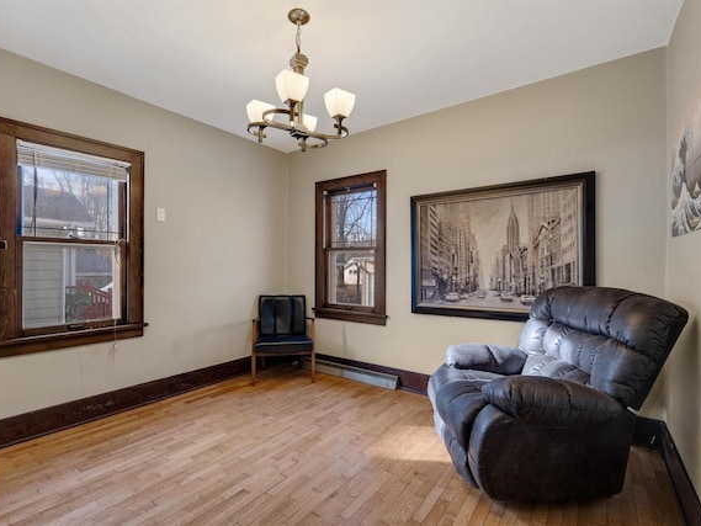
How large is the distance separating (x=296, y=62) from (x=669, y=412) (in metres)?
3.12

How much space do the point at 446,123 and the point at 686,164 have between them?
1.87 m

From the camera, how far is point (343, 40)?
239 cm

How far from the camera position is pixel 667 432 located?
2.35 metres

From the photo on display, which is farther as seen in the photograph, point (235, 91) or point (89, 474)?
point (235, 91)

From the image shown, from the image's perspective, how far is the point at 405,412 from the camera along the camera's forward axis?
3.12 m

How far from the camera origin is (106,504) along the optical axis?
1871 millimetres

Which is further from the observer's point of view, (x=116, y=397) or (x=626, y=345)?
(x=116, y=397)

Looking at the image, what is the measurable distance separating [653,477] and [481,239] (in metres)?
1.88

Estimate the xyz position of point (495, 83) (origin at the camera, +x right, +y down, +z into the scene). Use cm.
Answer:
(116, -144, 299)

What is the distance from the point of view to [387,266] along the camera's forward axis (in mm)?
3800

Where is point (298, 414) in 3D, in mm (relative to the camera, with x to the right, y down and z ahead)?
(-429, 1249, 3031)

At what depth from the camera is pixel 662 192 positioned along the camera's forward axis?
2.52 meters

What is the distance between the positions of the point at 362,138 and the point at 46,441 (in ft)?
12.2

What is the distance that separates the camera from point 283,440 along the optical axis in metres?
2.59

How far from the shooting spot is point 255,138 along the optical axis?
4.26 meters

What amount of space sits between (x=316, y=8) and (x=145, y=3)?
0.95m

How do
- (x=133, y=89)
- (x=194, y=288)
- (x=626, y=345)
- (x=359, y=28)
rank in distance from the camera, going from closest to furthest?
(x=626, y=345) < (x=359, y=28) < (x=133, y=89) < (x=194, y=288)

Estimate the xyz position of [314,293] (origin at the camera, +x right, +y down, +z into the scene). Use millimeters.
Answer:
(-427, 367, 4369)

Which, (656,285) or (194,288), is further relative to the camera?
(194,288)

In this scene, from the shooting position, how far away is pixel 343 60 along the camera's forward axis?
8.59ft

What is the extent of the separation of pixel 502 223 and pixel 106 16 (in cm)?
308

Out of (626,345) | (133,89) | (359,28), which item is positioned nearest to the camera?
(626,345)
